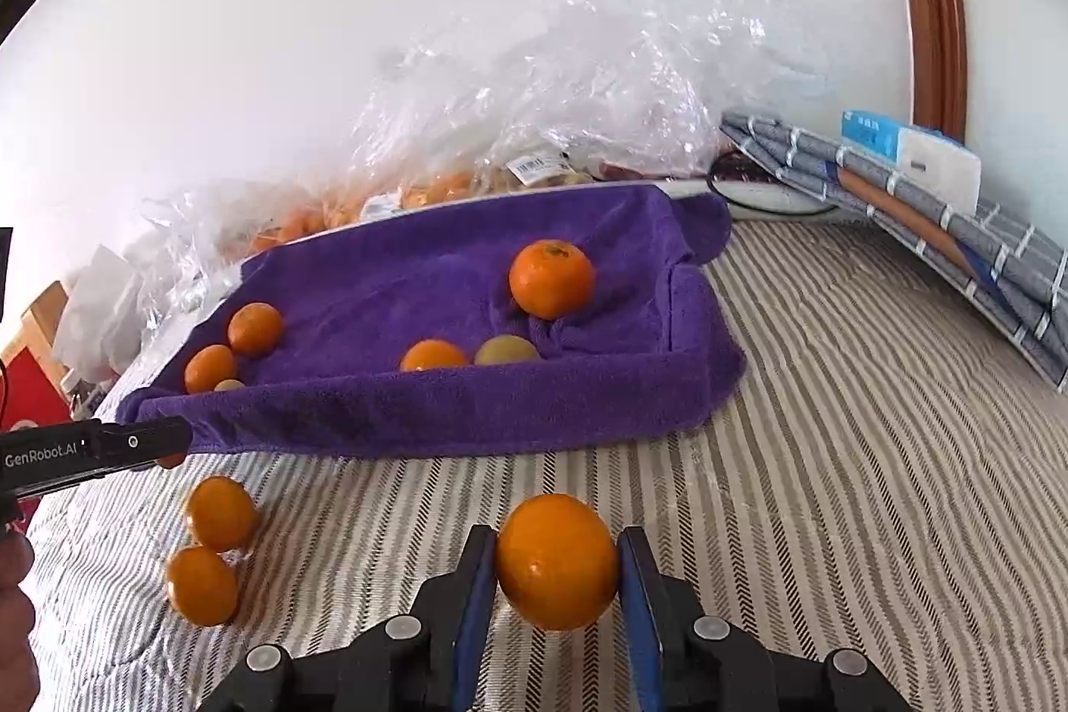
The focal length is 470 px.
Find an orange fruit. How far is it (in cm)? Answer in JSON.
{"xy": [557, 560], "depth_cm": 10.2}
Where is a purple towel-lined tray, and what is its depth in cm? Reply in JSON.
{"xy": [642, 362], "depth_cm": 15.6}
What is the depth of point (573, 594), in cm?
10.1
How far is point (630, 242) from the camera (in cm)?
27.5
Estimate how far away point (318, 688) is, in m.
0.062
